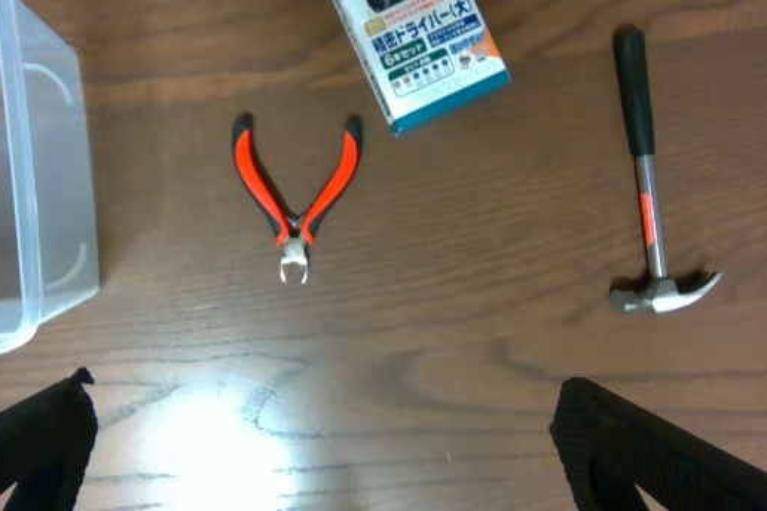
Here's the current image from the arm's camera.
Q: how much distance between gripper fingers and the hammer
A: Around 30.2 cm.
Q: How far must you still advance to be level with the pliers?
A: Around 21.6 cm.
Q: In which lateral direction, left or right, does the pliers sit relative to the gripper?
A: Left.
